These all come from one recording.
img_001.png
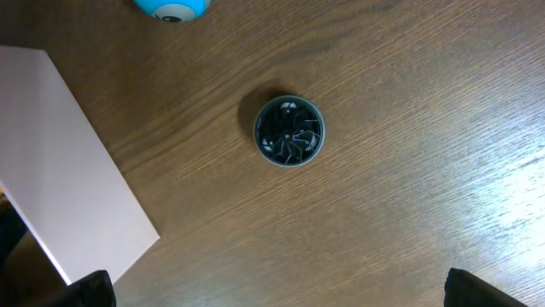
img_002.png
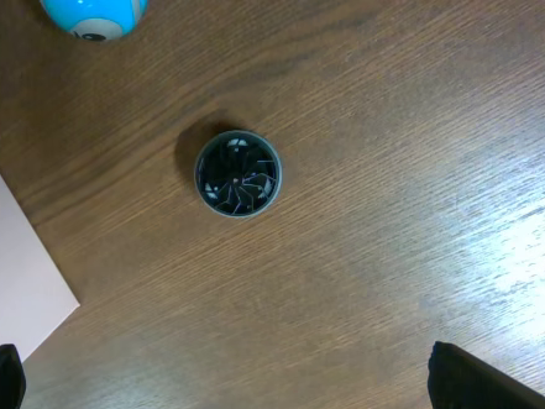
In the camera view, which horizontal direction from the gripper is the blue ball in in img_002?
Left
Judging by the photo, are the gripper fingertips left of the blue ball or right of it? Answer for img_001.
Right
